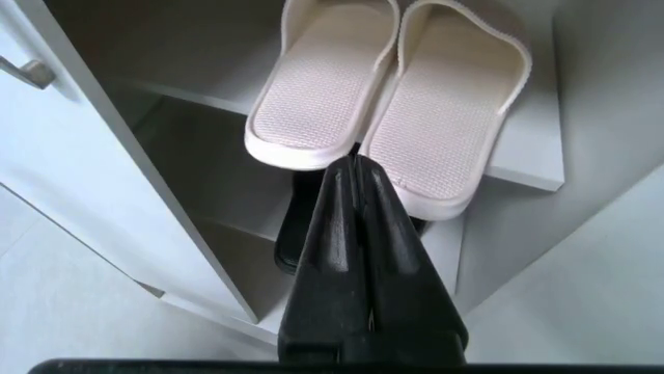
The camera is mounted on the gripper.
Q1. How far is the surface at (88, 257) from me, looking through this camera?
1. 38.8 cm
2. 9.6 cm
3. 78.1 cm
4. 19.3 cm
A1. 3.

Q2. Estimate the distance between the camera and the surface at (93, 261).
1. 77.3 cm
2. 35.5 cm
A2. 1.

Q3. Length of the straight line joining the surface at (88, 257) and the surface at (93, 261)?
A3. 2.1 cm

